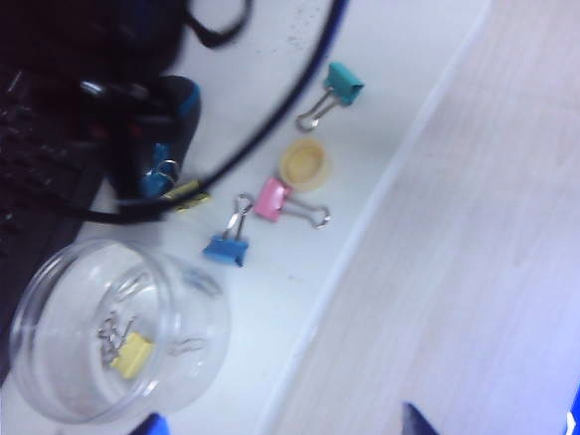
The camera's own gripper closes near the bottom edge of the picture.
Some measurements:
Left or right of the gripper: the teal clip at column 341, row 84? right
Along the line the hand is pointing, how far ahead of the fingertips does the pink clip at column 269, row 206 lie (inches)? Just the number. 8
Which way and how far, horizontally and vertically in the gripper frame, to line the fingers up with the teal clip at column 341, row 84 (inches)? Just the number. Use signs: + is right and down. [1, -1]
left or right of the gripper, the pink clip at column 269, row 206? left
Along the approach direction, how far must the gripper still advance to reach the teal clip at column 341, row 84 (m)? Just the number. 0.24
